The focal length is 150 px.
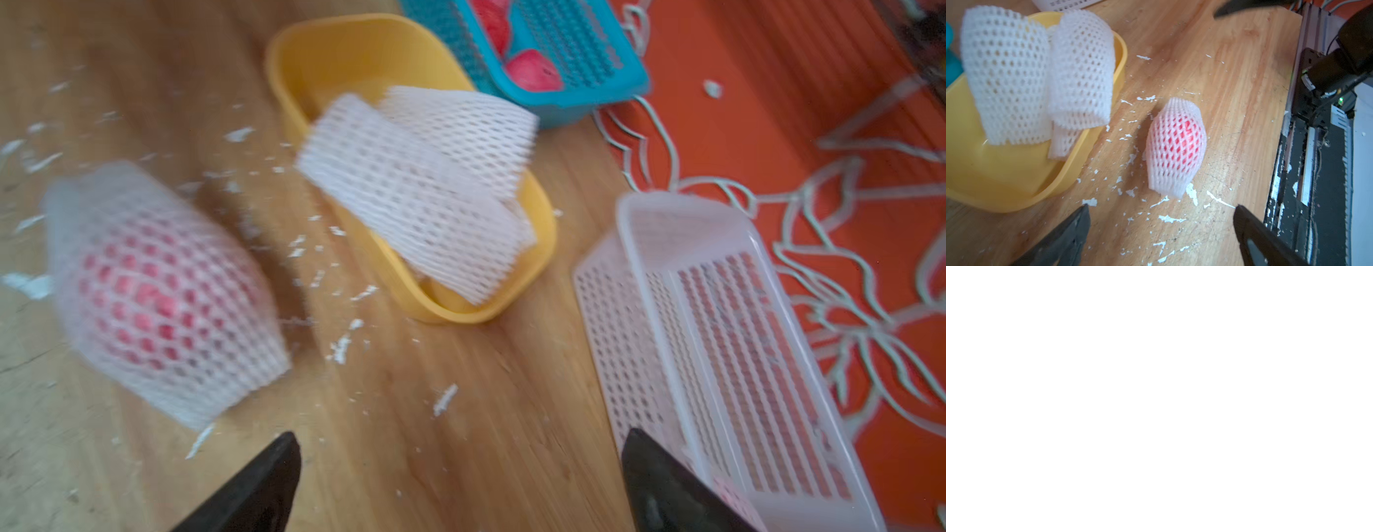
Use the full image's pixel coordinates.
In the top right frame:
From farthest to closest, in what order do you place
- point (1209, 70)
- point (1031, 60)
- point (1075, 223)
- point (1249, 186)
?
point (1209, 70), point (1249, 186), point (1031, 60), point (1075, 223)

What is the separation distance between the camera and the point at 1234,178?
0.771 feet

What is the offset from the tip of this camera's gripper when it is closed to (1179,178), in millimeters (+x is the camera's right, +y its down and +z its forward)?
(20, 3, 76)

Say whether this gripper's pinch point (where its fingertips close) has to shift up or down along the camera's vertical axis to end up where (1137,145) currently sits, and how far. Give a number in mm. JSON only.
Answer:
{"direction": "up", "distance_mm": 25}

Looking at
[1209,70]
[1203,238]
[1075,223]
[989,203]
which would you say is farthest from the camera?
[1209,70]

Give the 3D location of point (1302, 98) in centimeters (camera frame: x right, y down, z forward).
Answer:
(28.6, -5.8, 30.4)

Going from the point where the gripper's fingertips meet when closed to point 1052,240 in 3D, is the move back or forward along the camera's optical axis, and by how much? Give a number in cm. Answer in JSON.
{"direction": "back", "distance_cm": 2.8}

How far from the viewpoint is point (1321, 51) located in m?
0.38

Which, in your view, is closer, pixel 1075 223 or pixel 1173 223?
pixel 1075 223

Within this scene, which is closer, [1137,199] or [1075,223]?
[1075,223]

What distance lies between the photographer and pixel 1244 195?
22.8cm

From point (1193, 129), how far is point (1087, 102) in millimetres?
118

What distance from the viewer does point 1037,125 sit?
0.18 m

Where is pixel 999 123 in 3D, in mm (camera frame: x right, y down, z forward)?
(-183, -5, 167)

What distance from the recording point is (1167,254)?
190mm

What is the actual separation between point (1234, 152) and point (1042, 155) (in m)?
0.29

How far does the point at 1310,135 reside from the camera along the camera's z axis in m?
0.28

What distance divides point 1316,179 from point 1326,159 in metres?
0.05

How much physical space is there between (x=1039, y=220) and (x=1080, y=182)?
5.9cm

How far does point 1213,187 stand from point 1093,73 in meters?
0.21

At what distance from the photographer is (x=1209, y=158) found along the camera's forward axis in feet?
0.79

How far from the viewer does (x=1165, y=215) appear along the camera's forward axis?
0.20 metres

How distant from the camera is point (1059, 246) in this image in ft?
0.23

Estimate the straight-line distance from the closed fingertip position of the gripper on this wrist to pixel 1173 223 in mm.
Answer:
130

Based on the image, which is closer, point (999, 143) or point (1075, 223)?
point (1075, 223)

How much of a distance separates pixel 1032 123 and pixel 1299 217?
15.39 inches

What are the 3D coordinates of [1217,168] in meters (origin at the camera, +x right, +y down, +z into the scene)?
(0.088, 0.060, 0.237)
